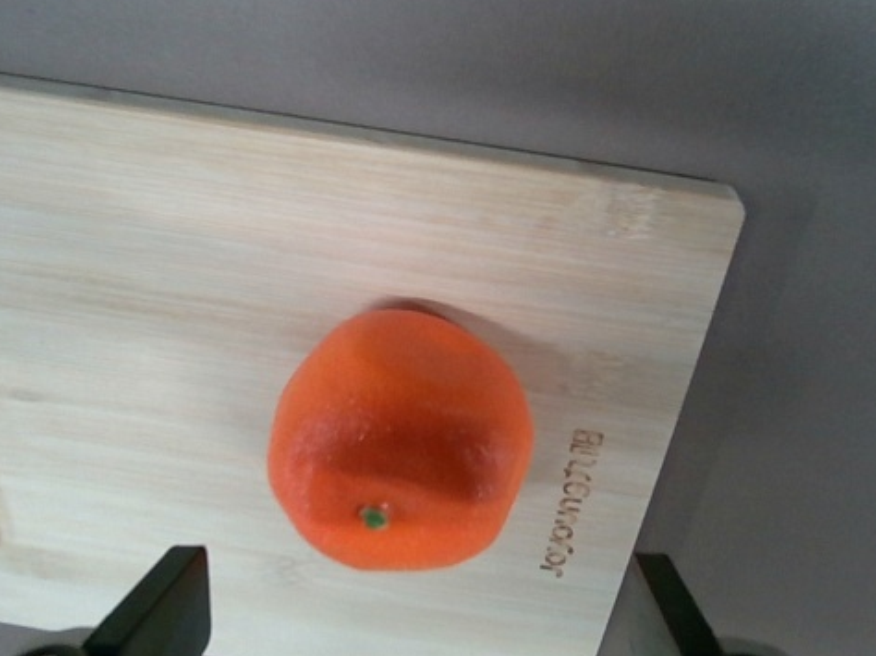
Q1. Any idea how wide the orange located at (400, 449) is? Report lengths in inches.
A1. Looks like 2.7 inches.

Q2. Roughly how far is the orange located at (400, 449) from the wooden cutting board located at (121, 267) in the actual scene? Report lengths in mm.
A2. The distance is about 112 millimeters.

